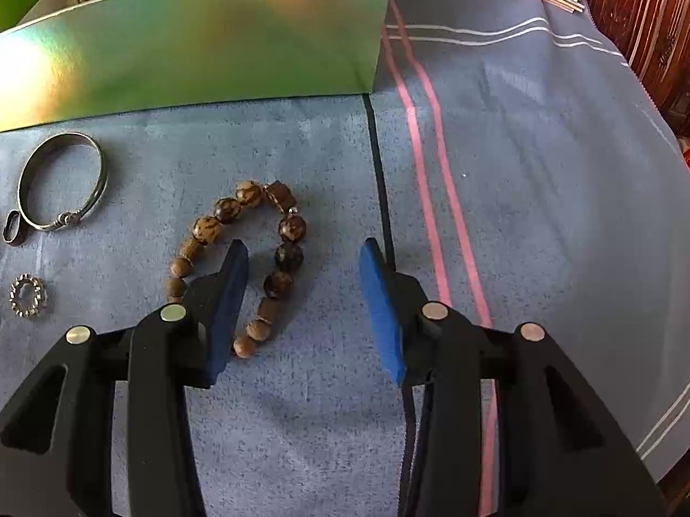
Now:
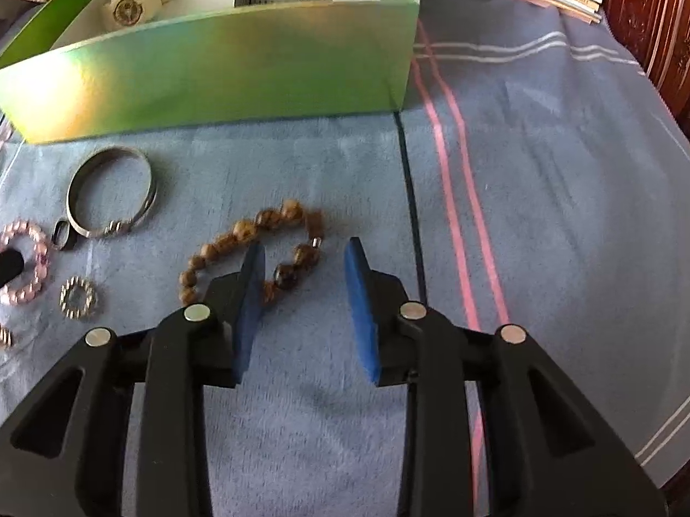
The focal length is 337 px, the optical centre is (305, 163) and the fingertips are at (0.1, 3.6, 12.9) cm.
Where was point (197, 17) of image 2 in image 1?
out of view
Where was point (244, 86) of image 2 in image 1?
[204, 64]
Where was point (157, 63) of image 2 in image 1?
[118, 39]
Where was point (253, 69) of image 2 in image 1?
[215, 45]
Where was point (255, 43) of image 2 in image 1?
[219, 17]
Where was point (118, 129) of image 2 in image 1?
[74, 114]
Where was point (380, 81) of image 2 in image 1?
[348, 60]
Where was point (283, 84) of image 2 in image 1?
[243, 63]
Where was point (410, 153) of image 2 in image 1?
[381, 139]
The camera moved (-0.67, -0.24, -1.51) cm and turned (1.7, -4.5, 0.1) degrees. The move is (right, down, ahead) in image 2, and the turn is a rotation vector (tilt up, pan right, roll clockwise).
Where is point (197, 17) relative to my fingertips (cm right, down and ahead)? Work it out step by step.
In image 1: out of view, so can't triangulate
Depth ≈ 13.7 cm
Right of the camera ≈ -4.9 cm
Down from the camera ≈ -6.6 cm
Offset = (right, down, depth) - fingertips = (-4.9, -6.6, 13.7) - (0.1, 3.6, 12.9) = (-5.0, -10.2, 0.8) cm
Would closing now pinch that exact spot? no
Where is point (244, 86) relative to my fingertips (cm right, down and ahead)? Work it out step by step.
In image 1: (204, 64)
Lens distortion: too large to triangulate
Depth ≈ 17.2 cm
Right of the camera ≈ -3.2 cm
Down from the camera ≈ -4.1 cm
Offset = (right, down, depth) - fingertips = (-3.2, -4.1, 17.2) - (0.1, 3.6, 12.9) = (-3.3, -7.7, 4.3) cm
Would closing now pinch that exact spot? no
